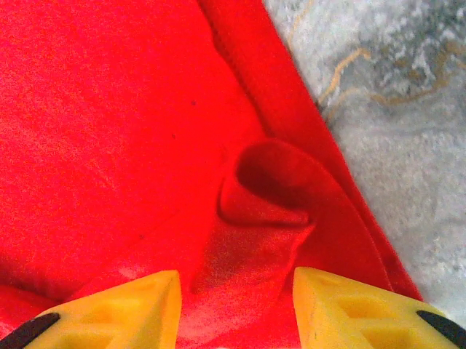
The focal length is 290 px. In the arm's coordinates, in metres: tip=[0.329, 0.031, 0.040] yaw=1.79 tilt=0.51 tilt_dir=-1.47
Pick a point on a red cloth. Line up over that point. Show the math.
Red cloth: pixel (159, 152)
Going straight down, the gripper lands at: (247, 268)
Error right in the picture ≈ -0.052 m
Error up in the picture ≈ 0.031 m
Picture right, in the arm's axes = (cos(yaw), sin(yaw)) = (cos(1.79), sin(1.79)) = (-0.217, 0.976)
Picture up, in the arm's axes = (-sin(yaw), cos(yaw)) = (-0.976, -0.217)
Move = error right · picture right + error up · picture up = -0.052 · (-0.217, 0.976) + 0.031 · (-0.976, -0.217) = (-0.019, -0.057) m
Target = tip + move = (0.329, 0.031) + (-0.019, -0.057) = (0.310, -0.026) m
Distance to move = √((-0.019)² + (-0.057)²) = 0.060 m
Lined up to begin with (within 0.02 m)? 0.060 ≥ 0.02, so no
